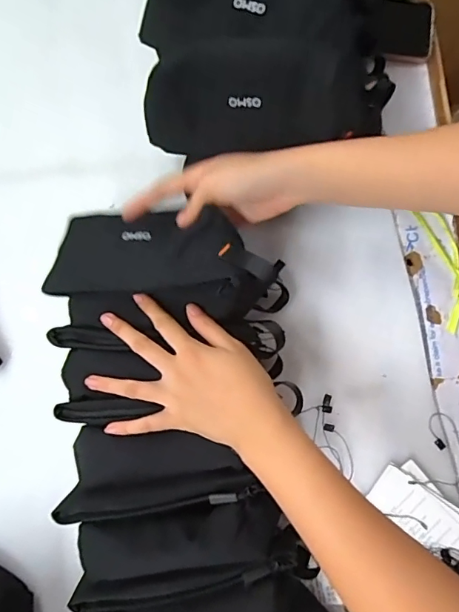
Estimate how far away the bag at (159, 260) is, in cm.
43.8
